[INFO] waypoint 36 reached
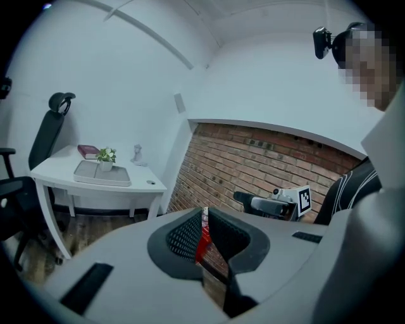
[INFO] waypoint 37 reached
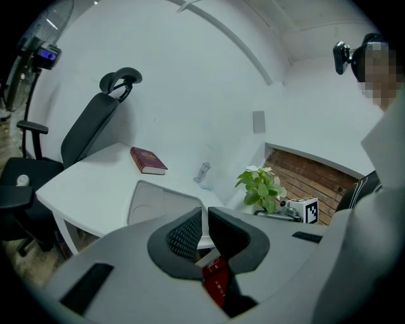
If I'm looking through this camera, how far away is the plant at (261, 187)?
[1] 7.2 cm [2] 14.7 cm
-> [2]
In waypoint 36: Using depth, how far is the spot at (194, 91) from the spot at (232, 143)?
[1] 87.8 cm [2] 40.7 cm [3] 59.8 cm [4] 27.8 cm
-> [1]
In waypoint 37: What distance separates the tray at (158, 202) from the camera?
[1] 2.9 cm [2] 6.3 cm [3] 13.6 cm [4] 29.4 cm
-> [4]
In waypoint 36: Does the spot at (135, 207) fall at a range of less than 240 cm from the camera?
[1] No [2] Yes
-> [2]
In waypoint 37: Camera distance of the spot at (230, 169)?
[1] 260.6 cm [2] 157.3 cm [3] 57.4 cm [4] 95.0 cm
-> [4]
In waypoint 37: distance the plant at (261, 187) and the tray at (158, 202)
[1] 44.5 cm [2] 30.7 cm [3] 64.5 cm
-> [2]
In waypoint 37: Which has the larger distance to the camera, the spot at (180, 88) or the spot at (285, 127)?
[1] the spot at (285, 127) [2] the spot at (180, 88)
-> [1]
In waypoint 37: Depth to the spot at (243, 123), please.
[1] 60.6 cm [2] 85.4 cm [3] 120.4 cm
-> [2]
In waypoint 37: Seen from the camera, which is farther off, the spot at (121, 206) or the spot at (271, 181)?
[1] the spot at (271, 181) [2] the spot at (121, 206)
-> [2]
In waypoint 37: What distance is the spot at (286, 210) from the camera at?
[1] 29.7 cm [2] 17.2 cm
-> [2]
